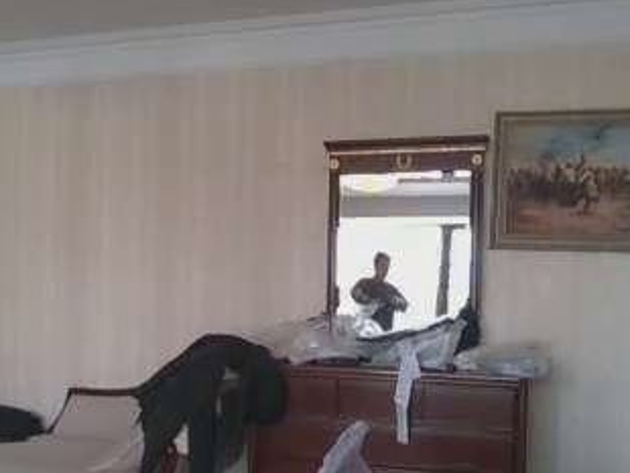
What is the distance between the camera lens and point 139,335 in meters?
4.17

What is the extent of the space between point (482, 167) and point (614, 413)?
123.5 cm

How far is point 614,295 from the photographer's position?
11.531 ft

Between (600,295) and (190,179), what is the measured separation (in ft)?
6.78

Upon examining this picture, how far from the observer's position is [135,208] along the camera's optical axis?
422.1 centimetres

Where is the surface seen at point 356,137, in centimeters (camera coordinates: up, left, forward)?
(47.0, -19.5, 389.7)

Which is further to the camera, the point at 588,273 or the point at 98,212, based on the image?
the point at 98,212

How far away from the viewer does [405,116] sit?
3834 mm

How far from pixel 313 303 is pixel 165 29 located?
1.61 meters

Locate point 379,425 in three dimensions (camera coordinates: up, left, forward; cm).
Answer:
(-78.4, -26.4, 325.1)

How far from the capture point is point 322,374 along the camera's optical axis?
3.35 meters

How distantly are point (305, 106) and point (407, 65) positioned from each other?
0.52 m

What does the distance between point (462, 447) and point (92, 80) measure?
273.4 cm

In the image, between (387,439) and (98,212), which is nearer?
(387,439)

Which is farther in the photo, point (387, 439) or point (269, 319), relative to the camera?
point (269, 319)

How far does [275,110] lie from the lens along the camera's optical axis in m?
4.03

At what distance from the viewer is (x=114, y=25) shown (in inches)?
161.97

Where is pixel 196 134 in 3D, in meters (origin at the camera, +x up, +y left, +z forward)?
(0.516, 0.614, 4.144)

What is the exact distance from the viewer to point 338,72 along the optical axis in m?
3.94

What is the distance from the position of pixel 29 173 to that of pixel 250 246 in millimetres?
1392

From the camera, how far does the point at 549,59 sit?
366.1 cm
